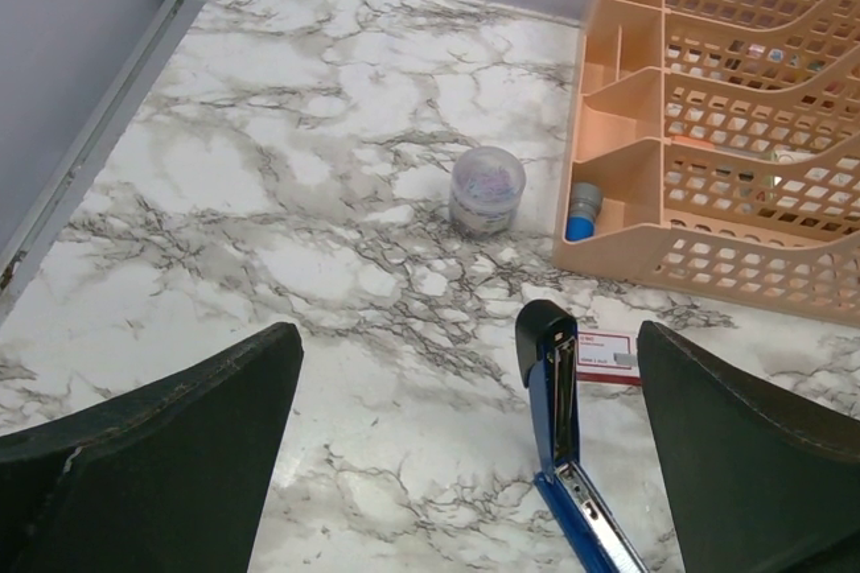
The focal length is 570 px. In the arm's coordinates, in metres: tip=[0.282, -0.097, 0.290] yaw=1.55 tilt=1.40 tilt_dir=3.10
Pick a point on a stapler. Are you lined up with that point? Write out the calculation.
Stapler: pixel (546, 322)
Going straight down, the gripper lands at: (422, 493)
Gap right in the image ≈ 0.056 m
Gap up in the image ≈ 0.065 m
Image right, in the arm's axes = (cos(yaw), sin(yaw)) = (cos(1.55), sin(1.55)) = (0.021, 1.000)
Image up, in the arm's axes = (-sin(yaw), cos(yaw)) = (-1.000, 0.021)
Move = gap right * image right + gap up * image up = 0.056 * (0.021, 1.000) + 0.065 * (-1.000, 0.021) = (-0.064, 0.057) m
Target = tip + move = (0.282, -0.097) + (-0.064, 0.057) = (0.218, -0.040) m
Length of the move = sqrt((-0.064)^2 + 0.057^2) = 0.086 m
Lined up (within 0.02 m)? 0.086 >= 0.02, so no
